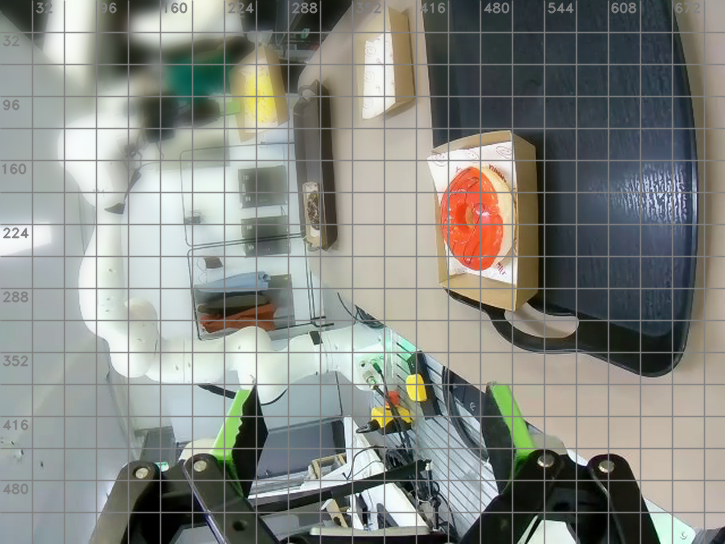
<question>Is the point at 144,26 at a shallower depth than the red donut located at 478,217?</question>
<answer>no</answer>
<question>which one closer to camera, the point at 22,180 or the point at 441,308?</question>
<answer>the point at 441,308</answer>
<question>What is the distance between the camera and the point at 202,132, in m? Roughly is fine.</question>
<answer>about 3.7 m</answer>
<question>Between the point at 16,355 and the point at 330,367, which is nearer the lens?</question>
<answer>the point at 330,367</answer>
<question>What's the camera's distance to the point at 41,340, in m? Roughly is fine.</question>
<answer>about 2.2 m</answer>
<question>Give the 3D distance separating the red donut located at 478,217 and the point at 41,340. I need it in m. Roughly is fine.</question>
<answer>about 3.1 m</answer>
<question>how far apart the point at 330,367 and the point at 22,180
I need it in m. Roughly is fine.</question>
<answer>about 2.6 m</answer>
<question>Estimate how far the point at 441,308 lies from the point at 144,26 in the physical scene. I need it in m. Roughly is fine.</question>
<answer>about 2.3 m</answer>
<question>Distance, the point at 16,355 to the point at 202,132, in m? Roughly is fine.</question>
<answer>about 2.7 m</answer>
